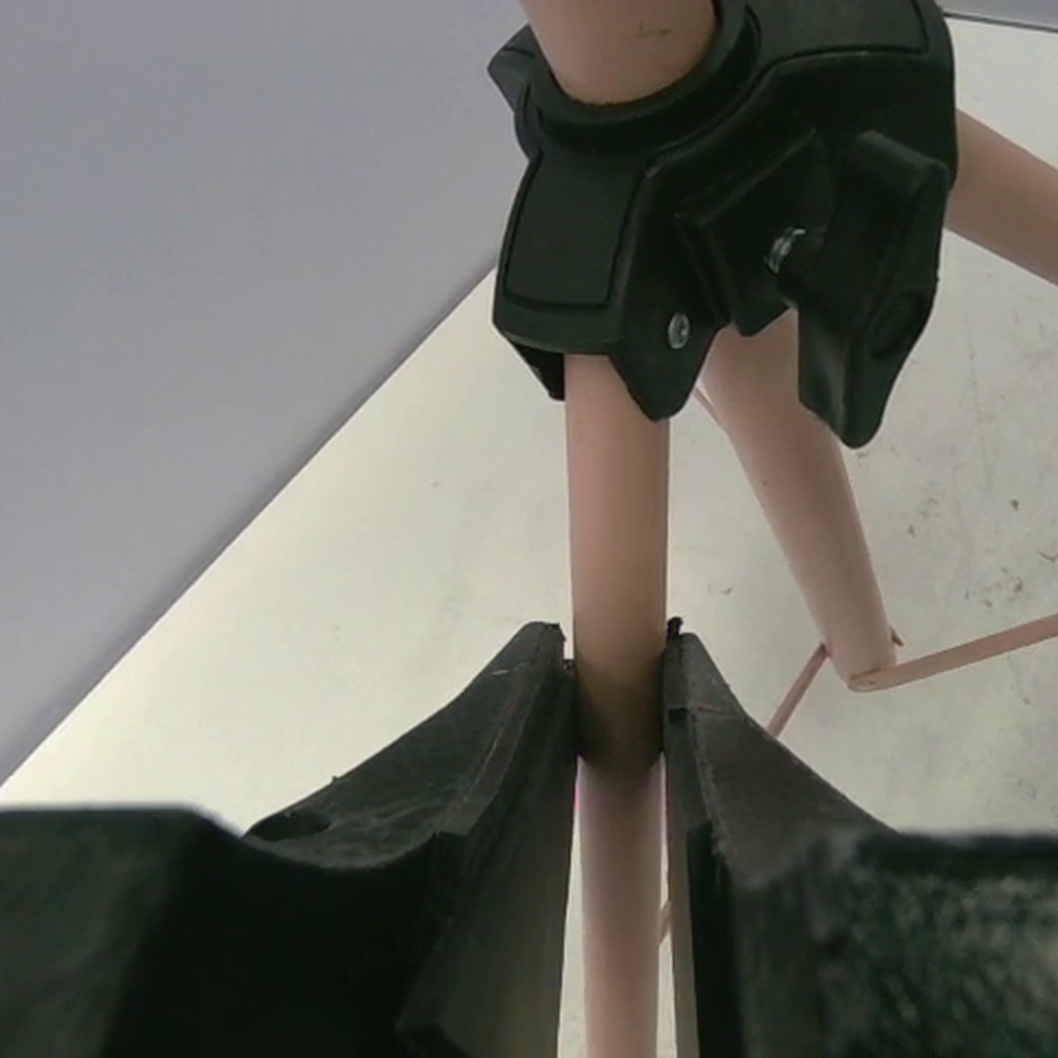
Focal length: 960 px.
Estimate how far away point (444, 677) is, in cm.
46.0
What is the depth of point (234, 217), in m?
0.48
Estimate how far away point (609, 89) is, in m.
0.10
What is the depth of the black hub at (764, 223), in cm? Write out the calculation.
True span ≈ 4.8 cm
Opposite edges: (510, 223), (942, 223)
Span in pixels = 942 - 510 = 432 px
Depth = focal length · true span / span in pixels = 960 · 4.8 / 432 = 10.7 cm
